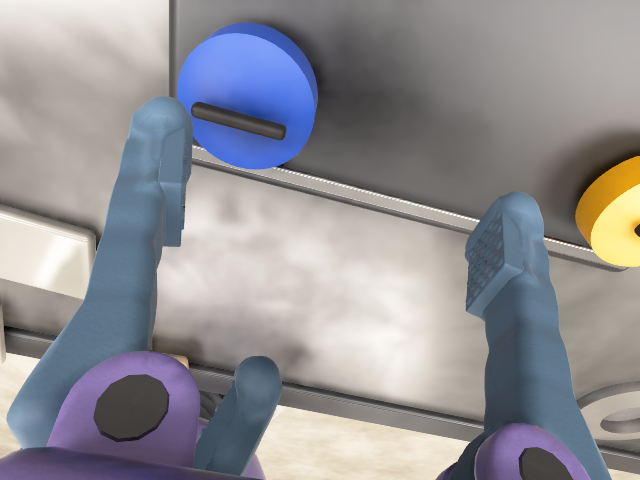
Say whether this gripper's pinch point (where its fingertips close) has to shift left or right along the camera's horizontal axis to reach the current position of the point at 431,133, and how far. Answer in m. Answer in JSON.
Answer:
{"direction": "right", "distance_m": 0.042}

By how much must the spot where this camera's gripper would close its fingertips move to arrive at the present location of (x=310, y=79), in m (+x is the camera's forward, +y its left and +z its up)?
(0.009, 0.011, 0.039)

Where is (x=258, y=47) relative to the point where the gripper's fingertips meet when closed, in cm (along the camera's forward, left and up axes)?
(-0.3, 2.9, 4.5)

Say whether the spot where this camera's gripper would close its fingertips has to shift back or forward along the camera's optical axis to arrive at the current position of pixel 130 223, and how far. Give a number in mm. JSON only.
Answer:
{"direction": "back", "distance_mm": 51}

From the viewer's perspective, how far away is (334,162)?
0.610 ft

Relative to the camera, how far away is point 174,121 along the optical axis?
4.34 inches

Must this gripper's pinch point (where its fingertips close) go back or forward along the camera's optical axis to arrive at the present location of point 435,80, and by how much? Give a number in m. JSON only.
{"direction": "forward", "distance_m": 0.024}

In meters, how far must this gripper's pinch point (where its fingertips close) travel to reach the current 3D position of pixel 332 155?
0.053

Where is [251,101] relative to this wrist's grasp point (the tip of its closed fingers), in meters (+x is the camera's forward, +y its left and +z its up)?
(0.005, 0.032, 0.029)

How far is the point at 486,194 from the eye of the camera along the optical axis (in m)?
0.191

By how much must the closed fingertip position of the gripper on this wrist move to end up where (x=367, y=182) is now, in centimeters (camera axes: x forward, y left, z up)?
(5.8, -1.6, 0.8)

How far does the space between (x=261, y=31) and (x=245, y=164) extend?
0.050m

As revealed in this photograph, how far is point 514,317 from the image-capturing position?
97 millimetres

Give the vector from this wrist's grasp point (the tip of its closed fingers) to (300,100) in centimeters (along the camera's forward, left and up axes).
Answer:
(0.7, 1.5, 3.0)

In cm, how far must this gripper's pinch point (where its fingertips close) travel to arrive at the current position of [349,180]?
5.9

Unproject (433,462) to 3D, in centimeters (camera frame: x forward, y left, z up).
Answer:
(251.9, -73.7, -144.5)

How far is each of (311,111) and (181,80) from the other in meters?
0.048

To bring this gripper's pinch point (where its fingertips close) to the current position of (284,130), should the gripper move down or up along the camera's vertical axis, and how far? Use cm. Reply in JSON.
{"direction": "up", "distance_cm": 1.9}

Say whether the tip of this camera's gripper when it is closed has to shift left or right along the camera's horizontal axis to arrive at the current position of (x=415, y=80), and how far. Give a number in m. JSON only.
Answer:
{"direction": "right", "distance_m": 0.031}

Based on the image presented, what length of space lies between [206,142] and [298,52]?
49mm
